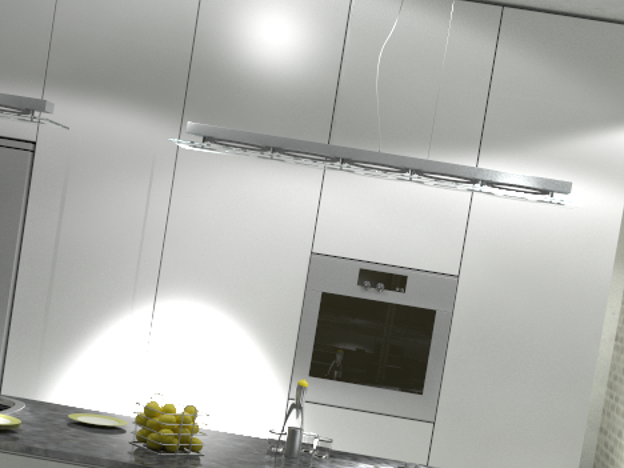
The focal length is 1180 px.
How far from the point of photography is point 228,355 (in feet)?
18.4

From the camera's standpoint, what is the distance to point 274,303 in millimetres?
5581

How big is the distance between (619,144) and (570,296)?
736mm

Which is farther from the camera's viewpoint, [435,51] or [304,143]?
[435,51]

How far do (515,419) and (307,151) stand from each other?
1.90 metres

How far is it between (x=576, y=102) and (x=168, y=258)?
2039 mm

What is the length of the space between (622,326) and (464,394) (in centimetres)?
573

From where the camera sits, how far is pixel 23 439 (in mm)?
3815

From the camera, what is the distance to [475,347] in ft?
18.0

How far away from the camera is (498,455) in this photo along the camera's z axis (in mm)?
5479

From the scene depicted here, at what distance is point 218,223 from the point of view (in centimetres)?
562

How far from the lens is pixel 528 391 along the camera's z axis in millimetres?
5475

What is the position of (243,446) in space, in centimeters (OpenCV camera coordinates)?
(-25, 78, 432)

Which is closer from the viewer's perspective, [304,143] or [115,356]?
[304,143]

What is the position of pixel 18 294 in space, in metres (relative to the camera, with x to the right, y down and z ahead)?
(-1.40, 0.29, 5.68)

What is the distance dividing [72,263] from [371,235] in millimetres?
1426

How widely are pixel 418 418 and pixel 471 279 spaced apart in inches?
27.5

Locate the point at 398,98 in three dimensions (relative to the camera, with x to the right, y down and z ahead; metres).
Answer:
(0.40, -0.63, 5.56)

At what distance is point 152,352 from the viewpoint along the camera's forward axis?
5624 millimetres

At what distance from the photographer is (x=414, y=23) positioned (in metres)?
5.57
